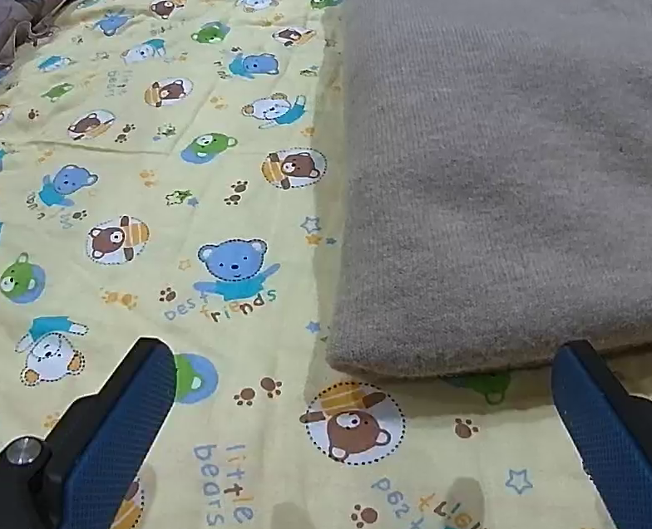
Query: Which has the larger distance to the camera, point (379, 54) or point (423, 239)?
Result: point (379, 54)
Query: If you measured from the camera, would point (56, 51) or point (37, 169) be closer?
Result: point (37, 169)
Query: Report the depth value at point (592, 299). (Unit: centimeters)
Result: 16
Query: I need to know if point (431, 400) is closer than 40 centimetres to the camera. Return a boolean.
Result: true
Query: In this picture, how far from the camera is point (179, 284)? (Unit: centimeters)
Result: 22
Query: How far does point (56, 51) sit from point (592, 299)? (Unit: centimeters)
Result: 44
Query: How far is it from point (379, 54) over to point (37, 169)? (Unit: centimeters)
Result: 22
